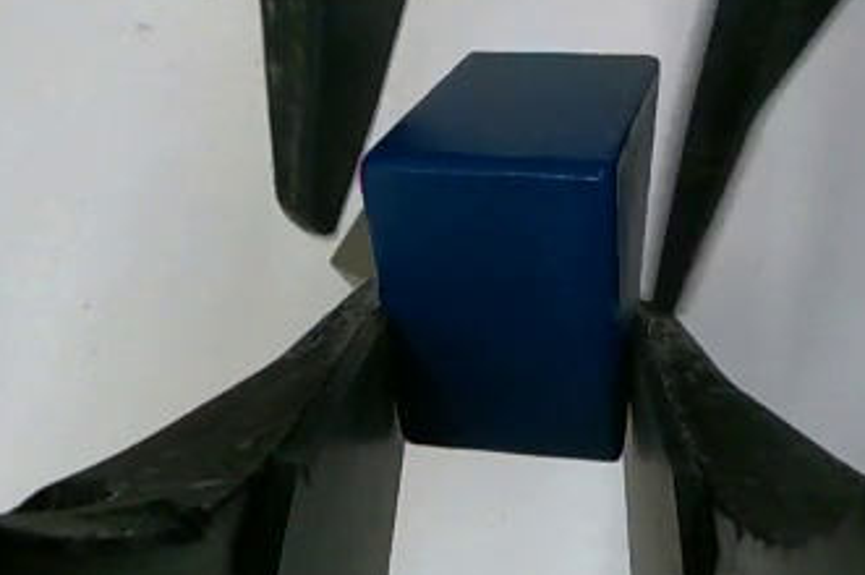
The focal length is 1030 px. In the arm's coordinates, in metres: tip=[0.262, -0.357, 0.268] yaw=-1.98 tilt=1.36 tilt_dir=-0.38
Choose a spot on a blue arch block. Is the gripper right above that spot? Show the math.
Blue arch block: pixel (508, 192)
Going straight down, the gripper lands at: (514, 317)
Error right in the picture ≈ 0.007 m
Error up in the picture ≈ 0.000 m
Picture right, in the arm's axes = (cos(yaw), sin(yaw)) = (cos(-1.98), sin(-1.98)) = (-0.398, -0.917)
Picture up, in the arm's axes = (-sin(yaw), cos(yaw)) = (0.917, -0.398)
Move = error right · picture right + error up · picture up = 0.007 · (-0.398, -0.917) + 0.000 · (0.917, -0.398) = (-0.003, -0.006) m
New position = tip + move = (0.262, -0.357) + (-0.003, -0.006) = (0.259, -0.363) m
Length of the move = √((-0.003)² + (-0.006)²) = 0.007 m
Lined up (within 0.02 m)? 0.007 < 0.02, so yes
